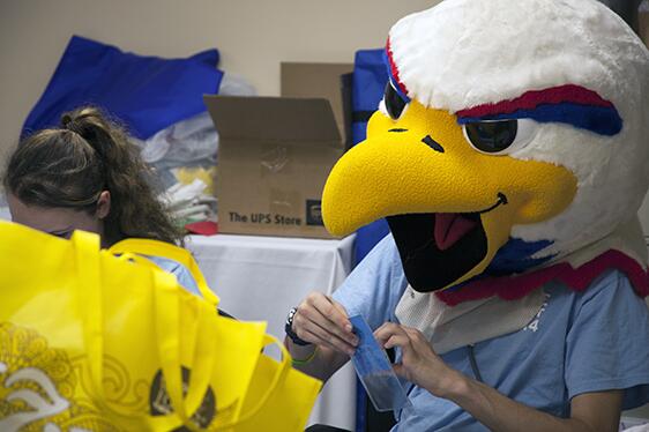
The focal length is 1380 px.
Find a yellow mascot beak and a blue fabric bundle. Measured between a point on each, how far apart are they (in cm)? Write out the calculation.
Yellow mascot beak: at (440, 195), depth ~ 231.3 cm
Blue fabric bundle: at (126, 87), depth ~ 440.2 cm
Offset across the image ~ 90.9 cm
Depth offset = 440.2 - 231.3 = 208.9 cm
Total distance = sqrt(offset across the image**2 + depth offset**2) = sqrt(90.9**2 + 208.9**2) = 227.8 cm
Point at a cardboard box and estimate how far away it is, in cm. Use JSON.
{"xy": [278, 155], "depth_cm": 386.1}
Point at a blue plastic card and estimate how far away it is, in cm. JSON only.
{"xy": [377, 370], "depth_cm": 235.8}
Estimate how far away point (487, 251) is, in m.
2.399
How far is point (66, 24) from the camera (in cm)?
470.5
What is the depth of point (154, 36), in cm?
460.1
